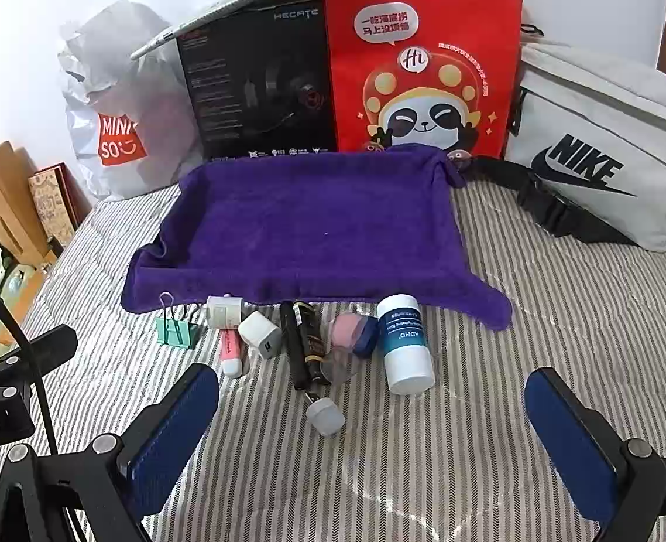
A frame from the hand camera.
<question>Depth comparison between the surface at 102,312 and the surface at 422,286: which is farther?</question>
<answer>surface at 102,312</answer>
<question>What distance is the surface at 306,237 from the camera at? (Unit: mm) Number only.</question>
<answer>396</answer>
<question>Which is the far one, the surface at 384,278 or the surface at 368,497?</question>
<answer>surface at 384,278</answer>
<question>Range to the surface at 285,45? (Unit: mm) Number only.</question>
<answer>386</answer>
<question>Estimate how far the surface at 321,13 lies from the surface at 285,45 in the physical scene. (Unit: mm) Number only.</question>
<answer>61</answer>
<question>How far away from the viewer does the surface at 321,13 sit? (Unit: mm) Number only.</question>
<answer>351</answer>
